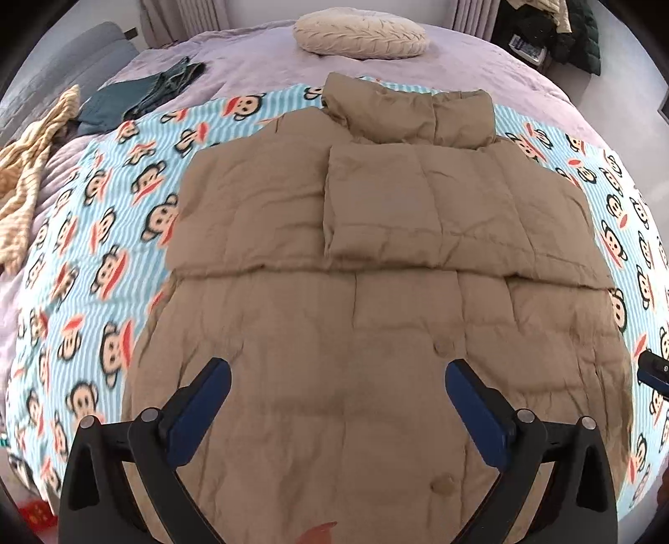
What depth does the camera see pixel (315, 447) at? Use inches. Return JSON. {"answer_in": 5.8}
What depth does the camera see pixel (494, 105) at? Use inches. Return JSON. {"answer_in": 14.0}
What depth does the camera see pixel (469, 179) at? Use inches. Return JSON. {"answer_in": 8.8}
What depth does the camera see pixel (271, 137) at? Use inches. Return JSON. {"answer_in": 10.4}
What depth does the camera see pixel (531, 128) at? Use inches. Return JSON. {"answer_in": 13.3}
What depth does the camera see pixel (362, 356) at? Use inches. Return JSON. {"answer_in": 6.9}
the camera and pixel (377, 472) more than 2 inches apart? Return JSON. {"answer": true}
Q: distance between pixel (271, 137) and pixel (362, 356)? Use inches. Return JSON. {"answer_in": 10.2}
